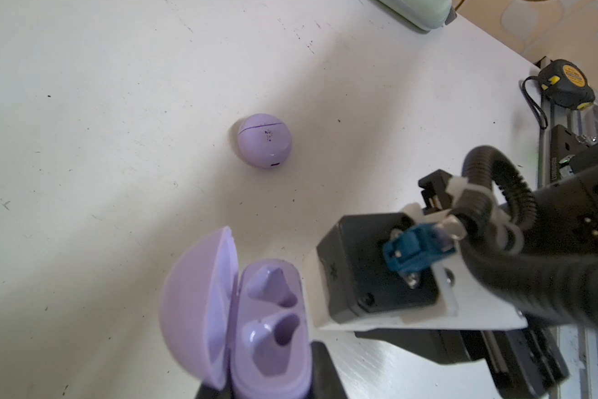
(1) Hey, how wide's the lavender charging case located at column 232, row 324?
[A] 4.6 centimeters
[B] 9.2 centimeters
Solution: A
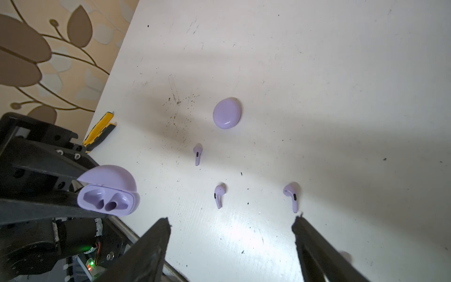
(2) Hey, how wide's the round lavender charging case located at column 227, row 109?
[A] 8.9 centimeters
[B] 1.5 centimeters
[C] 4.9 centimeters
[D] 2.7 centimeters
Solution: C
